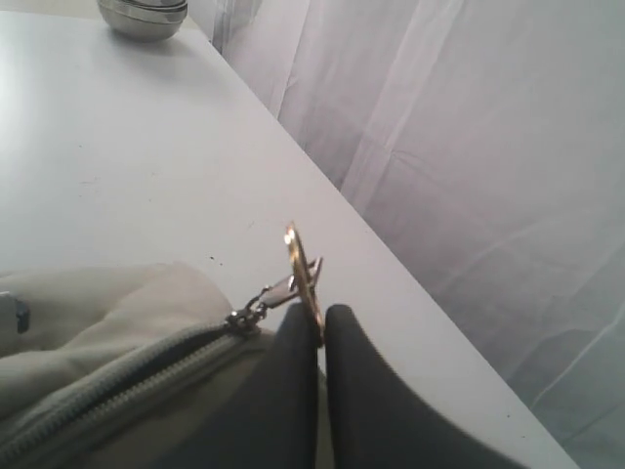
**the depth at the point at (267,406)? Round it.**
7 cm

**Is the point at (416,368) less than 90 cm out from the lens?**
yes

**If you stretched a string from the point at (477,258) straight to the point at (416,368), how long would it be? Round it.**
19 cm

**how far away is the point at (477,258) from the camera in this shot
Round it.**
58 cm

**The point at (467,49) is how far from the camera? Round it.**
56 cm

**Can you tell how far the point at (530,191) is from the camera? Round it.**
52 cm

